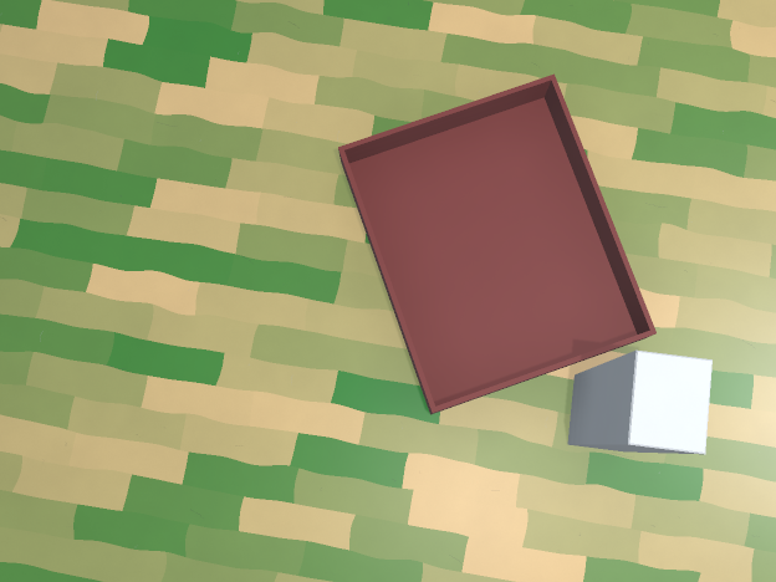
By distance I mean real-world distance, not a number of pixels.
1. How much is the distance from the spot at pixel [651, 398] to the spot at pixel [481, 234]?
~22 cm.
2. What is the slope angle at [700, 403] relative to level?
~1 deg.
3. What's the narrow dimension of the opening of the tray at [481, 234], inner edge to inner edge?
~15 cm.
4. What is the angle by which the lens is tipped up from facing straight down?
~9 deg.
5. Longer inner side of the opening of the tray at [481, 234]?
~18 cm.
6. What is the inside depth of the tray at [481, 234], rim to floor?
~3 cm.
